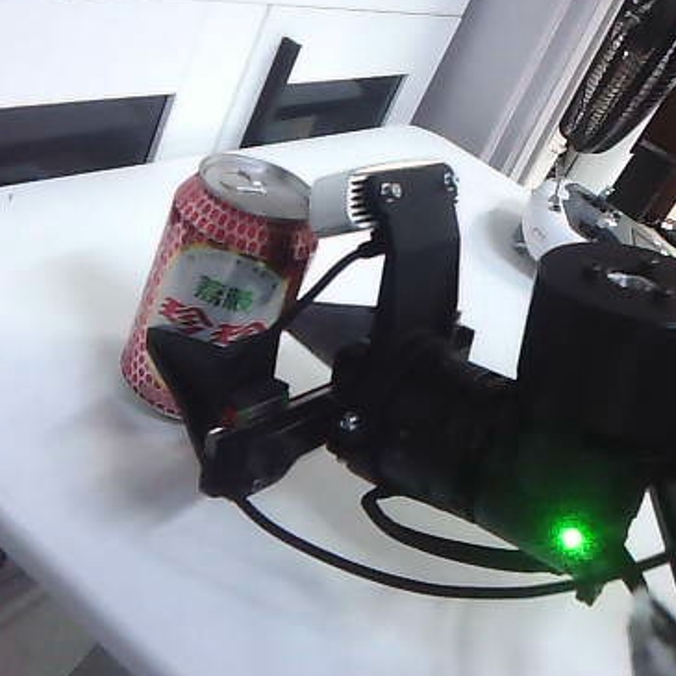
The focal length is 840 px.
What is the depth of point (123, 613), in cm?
29.5
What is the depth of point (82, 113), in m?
0.526
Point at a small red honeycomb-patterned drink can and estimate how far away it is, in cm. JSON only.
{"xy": [236, 250], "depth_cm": 32.3}
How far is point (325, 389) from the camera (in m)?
0.333
